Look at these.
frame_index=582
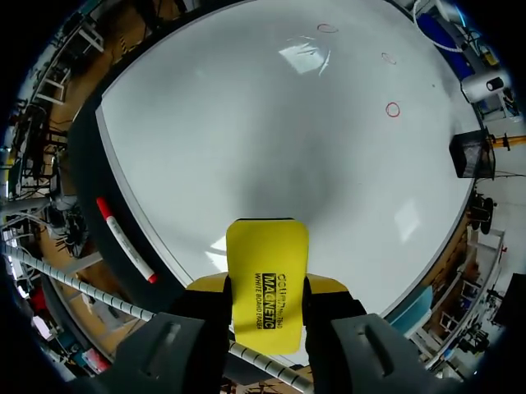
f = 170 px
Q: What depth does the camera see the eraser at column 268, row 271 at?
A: About 8.9 centimetres
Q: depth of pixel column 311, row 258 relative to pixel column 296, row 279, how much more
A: About 8.8 centimetres
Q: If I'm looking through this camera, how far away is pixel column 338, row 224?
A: About 17.5 centimetres
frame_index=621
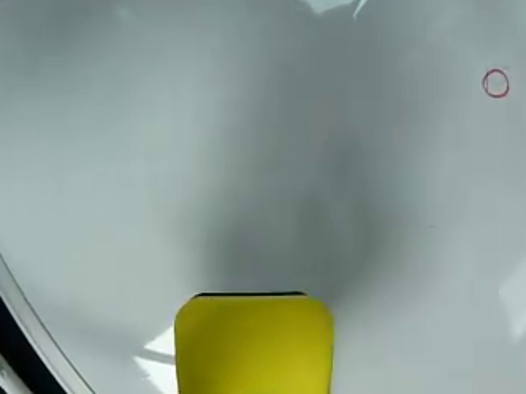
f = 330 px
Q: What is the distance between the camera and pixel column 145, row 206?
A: About 16.8 centimetres
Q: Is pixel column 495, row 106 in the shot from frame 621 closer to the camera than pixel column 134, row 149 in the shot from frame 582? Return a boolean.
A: False
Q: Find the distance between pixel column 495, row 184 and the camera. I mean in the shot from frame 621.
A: About 18.3 centimetres
